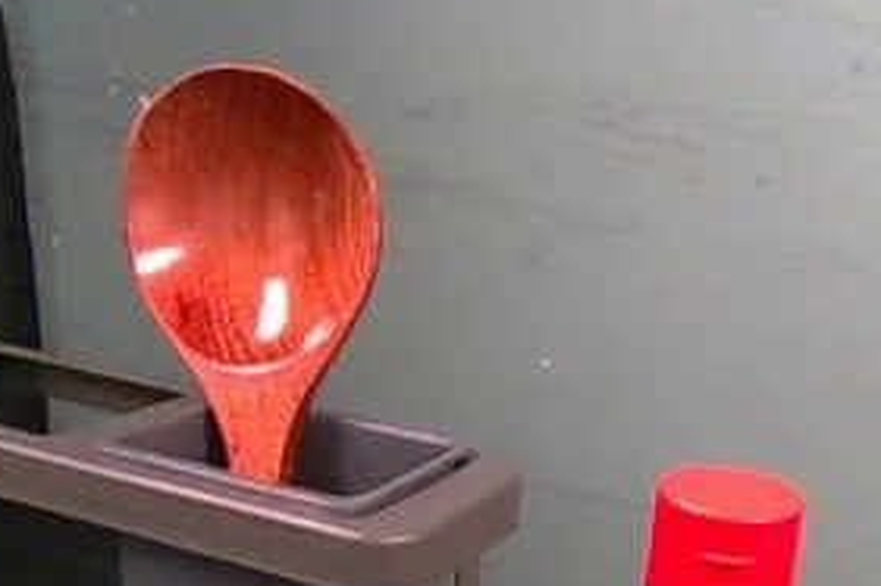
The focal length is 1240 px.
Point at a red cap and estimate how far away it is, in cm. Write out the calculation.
Pixel: (725, 521)
Opposite edges: (653, 538), (796, 554)
Size in pixels = √((796 - 653)² + (554 - 538)²) = 144 px
Actual size ≈ 2.7 cm
Distance = focal length · actual size / size in pixels = 1240 · 2.7 / 144 = 23.2 cm
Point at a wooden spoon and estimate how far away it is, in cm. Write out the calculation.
Pixel: (252, 205)
Opposite edges: (136, 274), (374, 274)
Size in pixels = 374 - 136 = 238 px
Actual size ≈ 5.4 cm
Distance = focal length · actual size / size in pixels = 1240 · 5.4 / 238 = 28.1 cm
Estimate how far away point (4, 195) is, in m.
0.921
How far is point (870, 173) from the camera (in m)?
0.748
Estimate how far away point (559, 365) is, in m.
0.854
